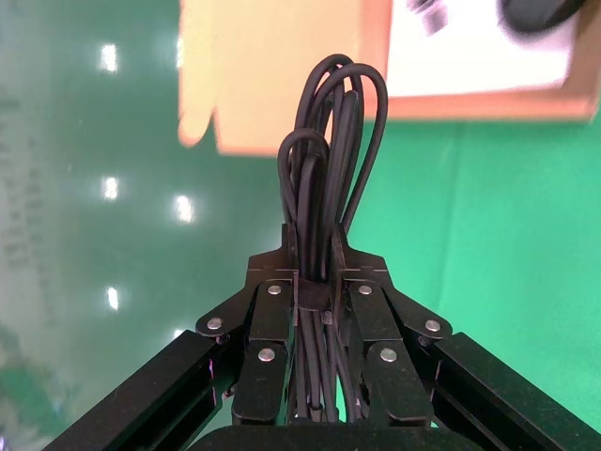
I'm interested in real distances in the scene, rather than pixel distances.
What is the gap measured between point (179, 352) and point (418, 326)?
0.202ft

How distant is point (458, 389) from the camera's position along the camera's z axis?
97mm

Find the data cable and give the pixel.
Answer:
[329, 141]

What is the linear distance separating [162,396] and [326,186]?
95 mm

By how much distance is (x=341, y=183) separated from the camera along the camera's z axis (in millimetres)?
153

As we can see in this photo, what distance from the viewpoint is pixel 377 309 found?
0.367 feet

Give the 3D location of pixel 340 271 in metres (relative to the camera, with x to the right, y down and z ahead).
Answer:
(0.013, 0.015, 0.133)

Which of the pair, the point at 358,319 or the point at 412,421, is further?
the point at 358,319

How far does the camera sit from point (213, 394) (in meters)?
0.100

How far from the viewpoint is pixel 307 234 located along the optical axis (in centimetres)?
15.5

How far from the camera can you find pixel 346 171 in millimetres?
153

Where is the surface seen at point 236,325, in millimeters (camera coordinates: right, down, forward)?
(-17, 26, 105)

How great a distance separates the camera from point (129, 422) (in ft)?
0.244

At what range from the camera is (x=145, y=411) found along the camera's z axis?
0.077 meters

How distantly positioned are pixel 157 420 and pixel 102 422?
1.2cm
